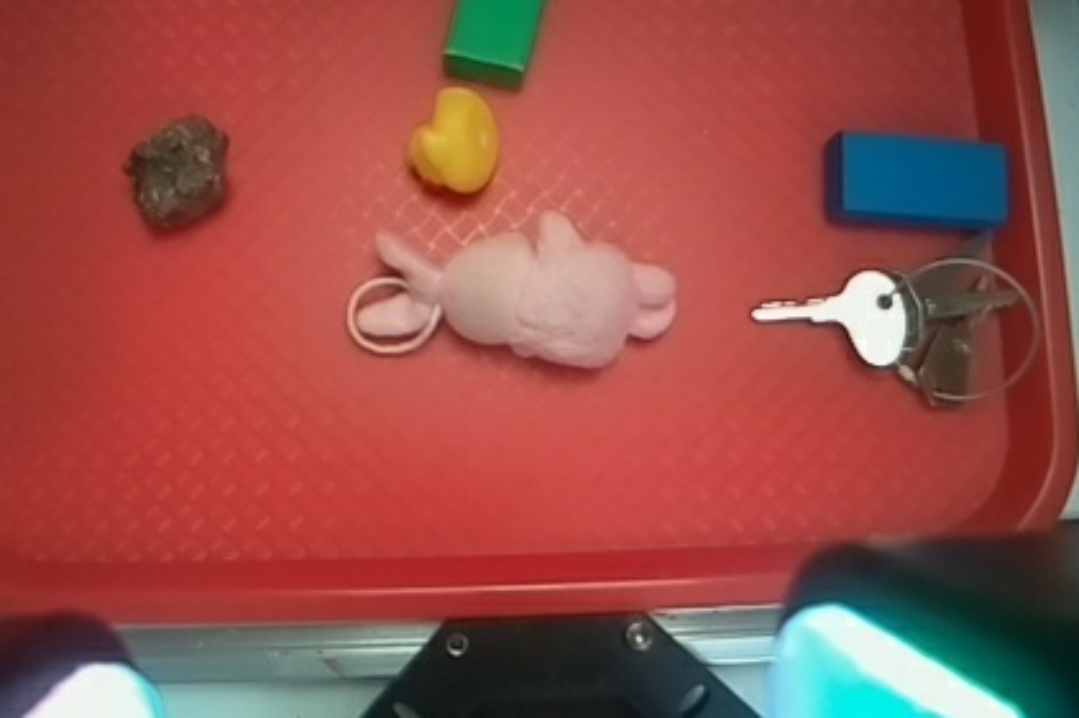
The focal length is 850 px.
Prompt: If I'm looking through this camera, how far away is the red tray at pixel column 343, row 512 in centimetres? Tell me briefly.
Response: It's about 29cm away.

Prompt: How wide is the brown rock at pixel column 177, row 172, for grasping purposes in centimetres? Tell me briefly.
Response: Just about 4cm.

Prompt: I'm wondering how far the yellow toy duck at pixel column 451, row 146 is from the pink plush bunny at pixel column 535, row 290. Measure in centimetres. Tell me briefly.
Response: The distance is about 6cm.

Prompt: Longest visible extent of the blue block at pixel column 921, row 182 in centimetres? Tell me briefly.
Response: Roughly 6cm.

